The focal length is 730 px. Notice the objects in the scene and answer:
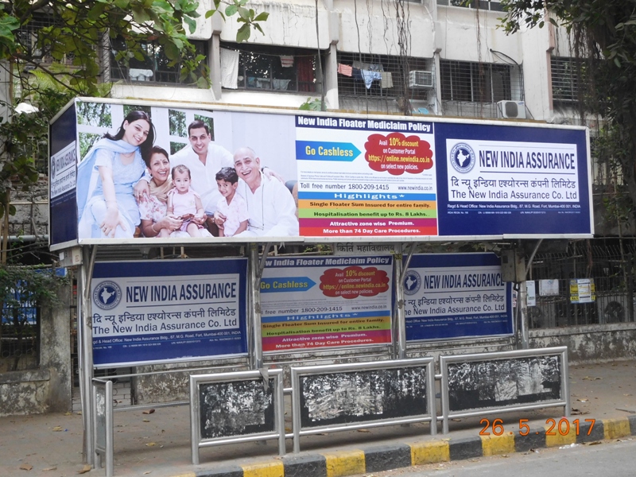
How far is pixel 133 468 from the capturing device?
21.6ft

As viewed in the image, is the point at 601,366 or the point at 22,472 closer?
the point at 22,472

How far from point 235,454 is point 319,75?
12.4 metres

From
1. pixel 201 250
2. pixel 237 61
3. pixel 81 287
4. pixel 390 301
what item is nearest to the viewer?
pixel 81 287

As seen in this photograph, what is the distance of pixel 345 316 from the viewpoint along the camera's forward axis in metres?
8.07

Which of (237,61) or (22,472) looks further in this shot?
(237,61)

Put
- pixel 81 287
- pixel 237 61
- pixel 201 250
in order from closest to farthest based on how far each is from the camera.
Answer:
pixel 81 287 → pixel 201 250 → pixel 237 61

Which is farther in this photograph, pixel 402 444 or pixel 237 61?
pixel 237 61

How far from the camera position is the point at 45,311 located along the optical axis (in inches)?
392

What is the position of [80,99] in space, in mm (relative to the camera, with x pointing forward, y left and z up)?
(6109, 1990, 1164)

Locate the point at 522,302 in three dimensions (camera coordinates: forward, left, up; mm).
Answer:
(8641, -2429, -759)

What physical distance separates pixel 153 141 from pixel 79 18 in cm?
341

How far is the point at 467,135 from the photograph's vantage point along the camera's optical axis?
25.7ft

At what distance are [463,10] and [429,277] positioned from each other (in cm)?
1281

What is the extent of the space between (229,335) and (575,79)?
15.3 metres

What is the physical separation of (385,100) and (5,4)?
1108 cm

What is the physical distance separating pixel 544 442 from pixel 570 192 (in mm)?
2789

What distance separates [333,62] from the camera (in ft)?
57.3

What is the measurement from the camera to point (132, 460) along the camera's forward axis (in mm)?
6934

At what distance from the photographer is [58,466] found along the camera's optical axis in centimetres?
689

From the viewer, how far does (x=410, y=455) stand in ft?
22.8

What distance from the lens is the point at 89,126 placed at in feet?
20.2

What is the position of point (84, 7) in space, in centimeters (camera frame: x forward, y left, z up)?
(839, 269, 266)
